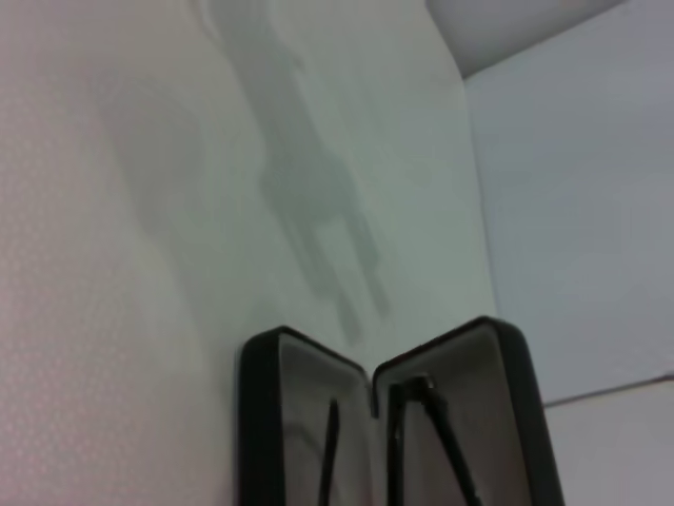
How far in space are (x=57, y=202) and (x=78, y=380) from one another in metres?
0.048

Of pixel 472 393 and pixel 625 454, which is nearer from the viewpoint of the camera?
pixel 472 393

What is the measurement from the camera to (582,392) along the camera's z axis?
17.31 inches

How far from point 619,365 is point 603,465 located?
0.068 m

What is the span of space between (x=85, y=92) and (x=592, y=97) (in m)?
0.481

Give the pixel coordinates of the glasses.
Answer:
(447, 430)

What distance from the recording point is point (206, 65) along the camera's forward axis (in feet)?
0.851

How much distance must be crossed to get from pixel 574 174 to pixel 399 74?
170mm

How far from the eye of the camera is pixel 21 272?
0.510 feet

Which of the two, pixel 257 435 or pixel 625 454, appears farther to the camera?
pixel 625 454

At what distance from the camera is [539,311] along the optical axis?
48.7 cm

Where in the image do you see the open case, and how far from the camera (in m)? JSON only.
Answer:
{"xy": [260, 405], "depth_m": 0.204}

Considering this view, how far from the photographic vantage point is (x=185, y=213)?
21.7 centimetres

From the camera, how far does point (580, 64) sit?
23.26 inches

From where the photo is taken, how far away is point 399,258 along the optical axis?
0.375 metres

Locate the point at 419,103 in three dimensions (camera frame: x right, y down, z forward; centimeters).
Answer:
(6.2, -12.4, 52.2)

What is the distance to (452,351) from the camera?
23.5 cm

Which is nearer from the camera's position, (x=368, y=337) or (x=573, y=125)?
(x=368, y=337)

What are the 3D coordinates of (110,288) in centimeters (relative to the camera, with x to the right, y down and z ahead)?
(-6.5, 0.9, 17.8)
